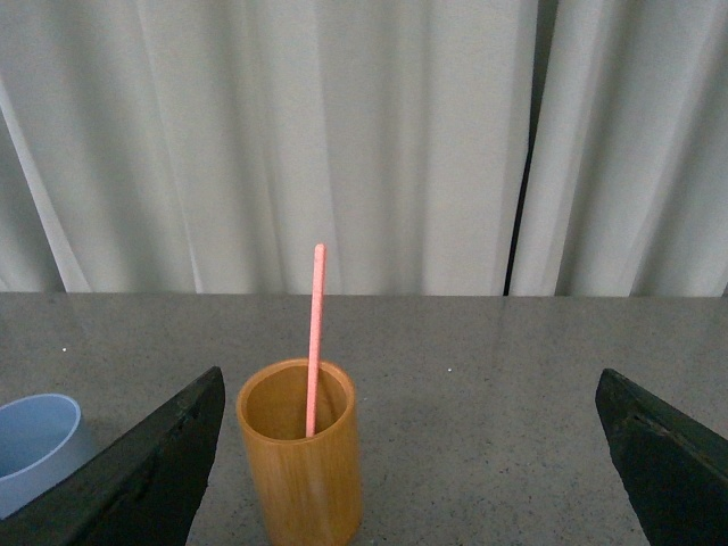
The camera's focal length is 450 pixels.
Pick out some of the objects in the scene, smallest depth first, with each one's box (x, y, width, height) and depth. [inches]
- orange cup: [237, 358, 125, 188]; 11.4 in
- pink straw: [306, 243, 20, 194]; 12.9 in
- light blue cup: [0, 394, 97, 126]; 13.8 in

